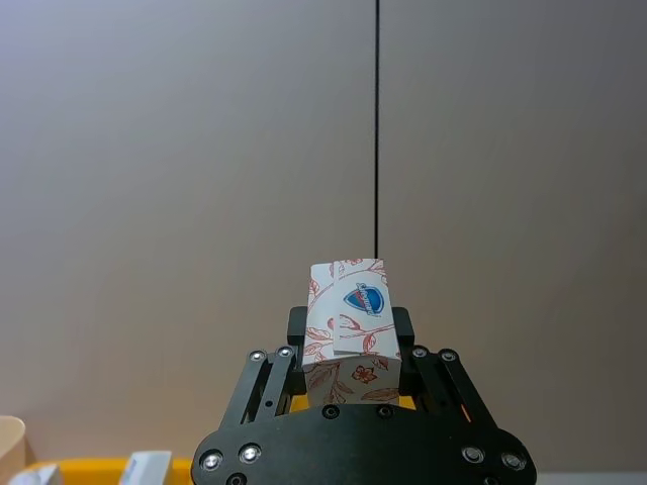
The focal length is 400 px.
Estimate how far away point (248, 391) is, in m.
0.14
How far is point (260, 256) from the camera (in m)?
0.42
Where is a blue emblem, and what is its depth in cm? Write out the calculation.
Position in the image: (365, 298)
Opposite edges: (350, 291), (383, 306)
Size in the image = √((383 − 350)² + (306 − 291)²) = 36 px
Physical size ≈ 1.5 cm
Depth = focal length × physical size / size in the image = 400 × 1.5 / 36 = 16.7 cm
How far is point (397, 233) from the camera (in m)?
0.42
